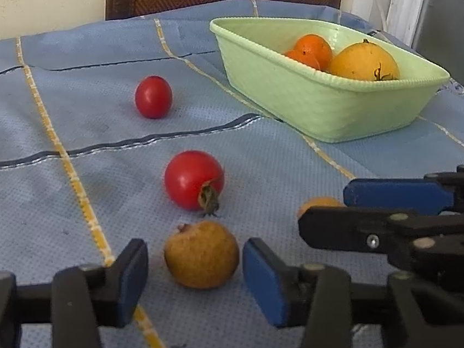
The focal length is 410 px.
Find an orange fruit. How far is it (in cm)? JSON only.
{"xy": [315, 44], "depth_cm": 38.7}
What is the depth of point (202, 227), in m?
0.153
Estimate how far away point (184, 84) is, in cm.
34.2
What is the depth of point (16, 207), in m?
0.188
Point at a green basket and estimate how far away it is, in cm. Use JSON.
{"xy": [333, 109], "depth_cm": 25.9}
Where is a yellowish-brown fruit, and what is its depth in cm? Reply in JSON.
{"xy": [202, 255], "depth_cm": 14.7}
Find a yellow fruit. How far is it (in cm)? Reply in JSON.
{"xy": [360, 62], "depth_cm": 30.8}
